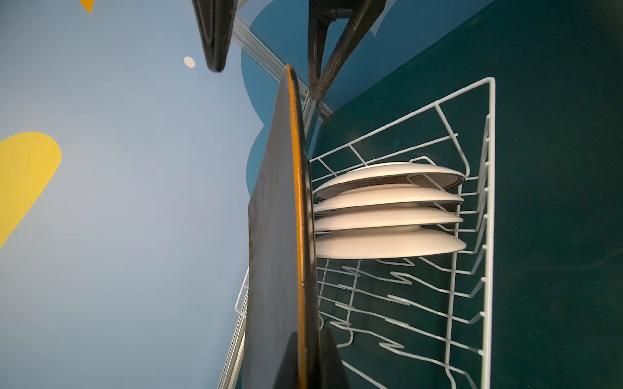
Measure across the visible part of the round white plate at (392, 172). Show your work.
Actual size ≈ 14.5 cm
Opposite edges: (322, 184), (458, 171)
Apparent size = √((458 - 322)² + (184 - 171)²) = 137 px
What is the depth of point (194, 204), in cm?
50.0
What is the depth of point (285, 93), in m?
0.105
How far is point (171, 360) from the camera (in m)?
0.443
